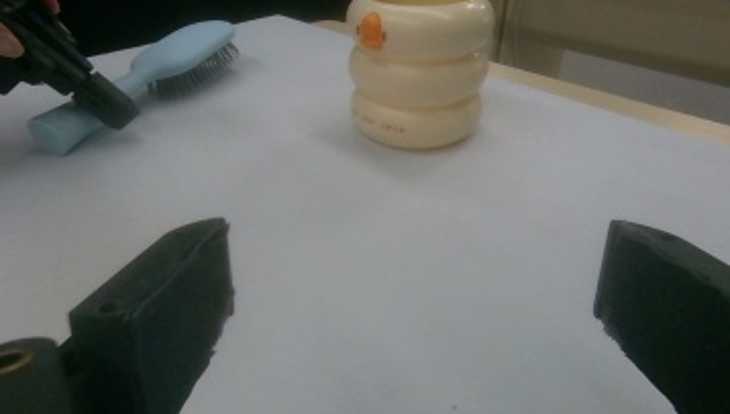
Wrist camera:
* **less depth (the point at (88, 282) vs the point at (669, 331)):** point at (669, 331)
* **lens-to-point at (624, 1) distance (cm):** 142.7
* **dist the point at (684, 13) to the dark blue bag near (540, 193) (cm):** dark blue bag not found
